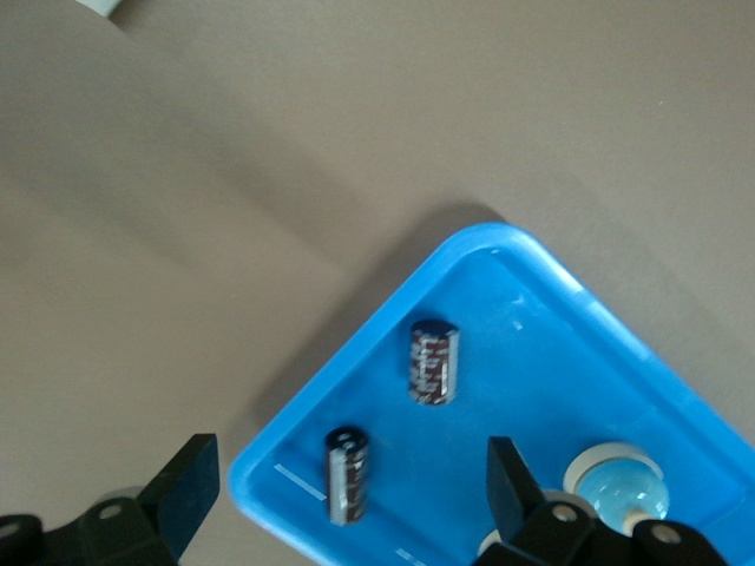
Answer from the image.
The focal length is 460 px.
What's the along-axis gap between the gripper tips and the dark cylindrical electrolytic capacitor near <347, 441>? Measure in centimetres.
around 13.6 centimeters
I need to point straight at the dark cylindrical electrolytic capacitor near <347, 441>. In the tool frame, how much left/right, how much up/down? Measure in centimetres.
left by 1.3 centimeters and down by 5.2 centimeters
